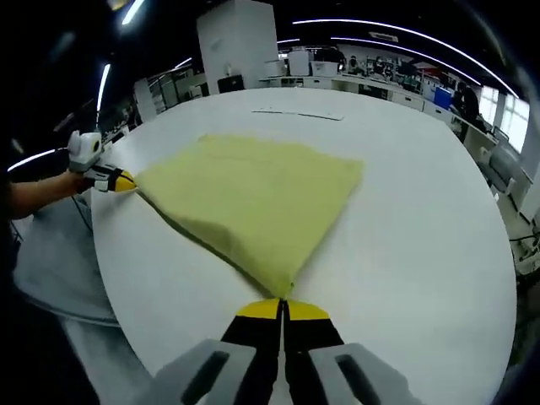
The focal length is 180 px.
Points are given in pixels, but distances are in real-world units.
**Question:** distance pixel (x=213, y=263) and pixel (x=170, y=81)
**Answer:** Approximately 650.6 cm.

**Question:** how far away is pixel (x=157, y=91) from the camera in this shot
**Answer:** Maybe 360.7 cm.

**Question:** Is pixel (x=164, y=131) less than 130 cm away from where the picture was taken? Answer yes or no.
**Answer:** yes

